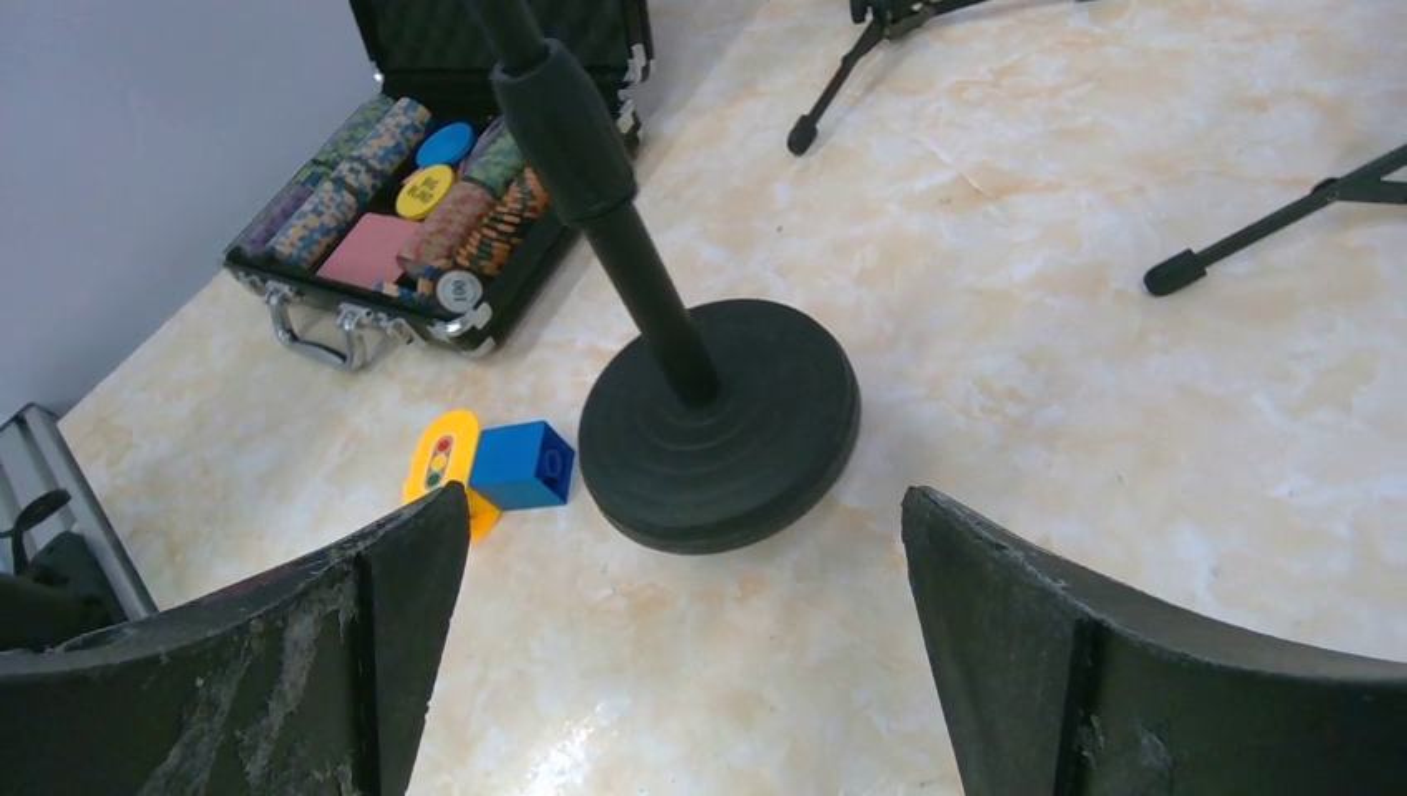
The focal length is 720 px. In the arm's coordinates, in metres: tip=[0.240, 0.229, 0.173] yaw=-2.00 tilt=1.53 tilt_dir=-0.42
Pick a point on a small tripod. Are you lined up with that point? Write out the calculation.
Small tripod: at (1361, 186)
Spot straight below the gripper: (831, 703)
Gap right in the image ≈ 0.233 m
Gap up in the image ≈ 0.155 m
Image right, in the arm's axes = (cos(yaw), sin(yaw)) = (cos(-2.00), sin(-2.00)) = (-0.416, -0.909)
Image up, in the arm's axes = (-sin(yaw), cos(yaw)) = (0.909, -0.416)
Move = gap right × image right + gap up × image up = 0.233 × (-0.416, -0.909) + 0.155 × (0.909, -0.416) = (0.044, -0.276) m
Target = tip + move = (0.240, 0.229) + (0.044, -0.276) = (0.284, -0.047) m
Length of the move = √(0.044² + (-0.276)²) = 0.279 m
Lined up (within 0.02 m)? 0.279 ≥ 0.02, so no
